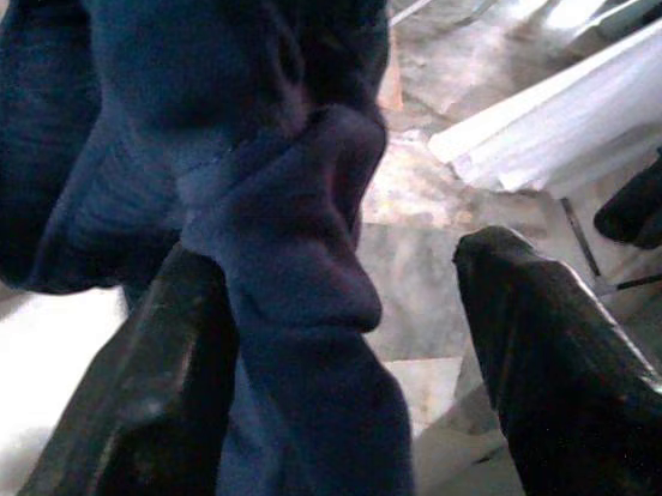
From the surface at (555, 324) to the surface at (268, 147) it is 1.9 inches.
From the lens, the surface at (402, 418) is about 3.1 inches away.
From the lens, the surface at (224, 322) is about 2.9 inches away.
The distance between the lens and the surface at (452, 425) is 40.4 inches.
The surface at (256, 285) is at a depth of 2.8 inches.
